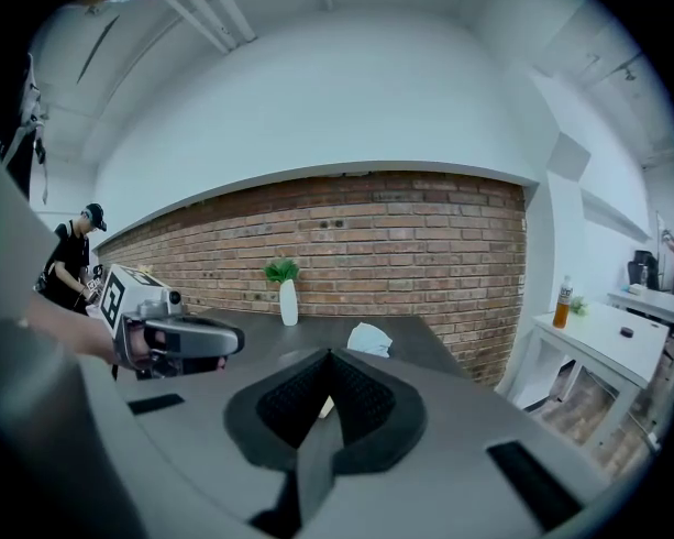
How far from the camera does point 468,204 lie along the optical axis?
2.208 ft

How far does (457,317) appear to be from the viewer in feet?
2.453

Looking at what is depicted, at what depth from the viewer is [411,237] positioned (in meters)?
0.733

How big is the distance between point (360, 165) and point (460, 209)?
1.738 feet

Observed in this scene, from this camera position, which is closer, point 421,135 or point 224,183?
point 421,135

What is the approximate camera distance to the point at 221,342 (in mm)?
137

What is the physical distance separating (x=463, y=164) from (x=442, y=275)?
51.3 cm

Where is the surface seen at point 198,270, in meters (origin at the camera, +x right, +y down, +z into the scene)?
(-0.922, 0.006, 0.909)

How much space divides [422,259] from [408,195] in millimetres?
308

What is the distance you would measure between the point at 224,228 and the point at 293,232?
44.7cm

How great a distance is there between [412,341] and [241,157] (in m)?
1.101

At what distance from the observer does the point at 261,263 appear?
843 millimetres

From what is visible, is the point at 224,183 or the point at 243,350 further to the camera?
the point at 224,183

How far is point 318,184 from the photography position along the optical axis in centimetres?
75.4

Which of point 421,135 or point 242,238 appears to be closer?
point 421,135

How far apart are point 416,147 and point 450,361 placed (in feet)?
2.589

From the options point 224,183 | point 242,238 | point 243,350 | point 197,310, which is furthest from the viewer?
point 197,310

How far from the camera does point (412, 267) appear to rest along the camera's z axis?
749 mm

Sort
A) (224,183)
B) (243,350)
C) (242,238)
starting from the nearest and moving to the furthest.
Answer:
(243,350) → (224,183) → (242,238)

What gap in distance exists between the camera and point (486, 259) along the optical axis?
27.30 inches

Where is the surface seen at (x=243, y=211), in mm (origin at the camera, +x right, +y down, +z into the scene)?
(-520, -322, 820)

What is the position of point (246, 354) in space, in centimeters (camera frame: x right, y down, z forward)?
(-31.2, 29.8, 49.7)

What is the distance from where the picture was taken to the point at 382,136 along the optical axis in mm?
565
